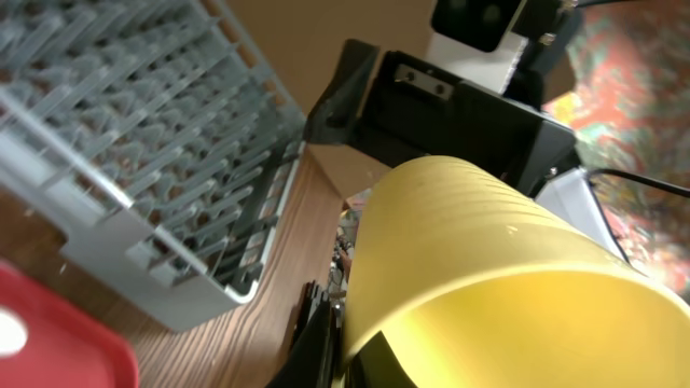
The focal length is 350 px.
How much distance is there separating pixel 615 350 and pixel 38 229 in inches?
16.80

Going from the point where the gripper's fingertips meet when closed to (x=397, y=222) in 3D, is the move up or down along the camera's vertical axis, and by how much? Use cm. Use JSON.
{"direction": "up", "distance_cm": 2.7}

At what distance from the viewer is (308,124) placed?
16.7 cm

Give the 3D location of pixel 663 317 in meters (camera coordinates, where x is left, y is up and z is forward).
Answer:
(-0.071, -0.027, 0.078)

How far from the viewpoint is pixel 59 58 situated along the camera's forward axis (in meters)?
0.40

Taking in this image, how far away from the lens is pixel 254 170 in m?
0.58

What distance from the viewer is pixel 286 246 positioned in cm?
66.4

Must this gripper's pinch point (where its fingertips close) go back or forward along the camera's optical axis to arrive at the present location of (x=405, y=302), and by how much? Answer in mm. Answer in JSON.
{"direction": "back", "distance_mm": 36}

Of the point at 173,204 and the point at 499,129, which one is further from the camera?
the point at 173,204

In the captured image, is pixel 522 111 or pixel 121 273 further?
pixel 121 273

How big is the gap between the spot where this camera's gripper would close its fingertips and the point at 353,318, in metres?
0.03

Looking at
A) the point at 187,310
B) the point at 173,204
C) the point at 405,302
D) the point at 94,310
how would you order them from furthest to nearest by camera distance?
the point at 173,204, the point at 187,310, the point at 94,310, the point at 405,302

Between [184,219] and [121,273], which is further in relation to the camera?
[184,219]

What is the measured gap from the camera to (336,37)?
721mm

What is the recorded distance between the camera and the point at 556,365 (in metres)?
0.10

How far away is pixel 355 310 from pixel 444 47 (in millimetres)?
179

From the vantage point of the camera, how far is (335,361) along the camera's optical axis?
7.4 cm

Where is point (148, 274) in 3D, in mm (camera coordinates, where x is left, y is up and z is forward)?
(197, -79, 347)

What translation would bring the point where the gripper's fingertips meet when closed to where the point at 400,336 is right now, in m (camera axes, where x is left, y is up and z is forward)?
(-0.019, -0.012, 0.018)

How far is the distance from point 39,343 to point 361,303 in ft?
1.16

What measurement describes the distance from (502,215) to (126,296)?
409 mm

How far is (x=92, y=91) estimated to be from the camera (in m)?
0.41

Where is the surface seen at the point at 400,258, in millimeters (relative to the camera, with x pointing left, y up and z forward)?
(-11, -13, 72)

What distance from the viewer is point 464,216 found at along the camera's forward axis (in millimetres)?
75

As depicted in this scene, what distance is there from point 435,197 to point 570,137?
125 millimetres

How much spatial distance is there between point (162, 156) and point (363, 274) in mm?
470

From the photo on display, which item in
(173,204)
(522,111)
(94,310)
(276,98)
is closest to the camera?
(522,111)
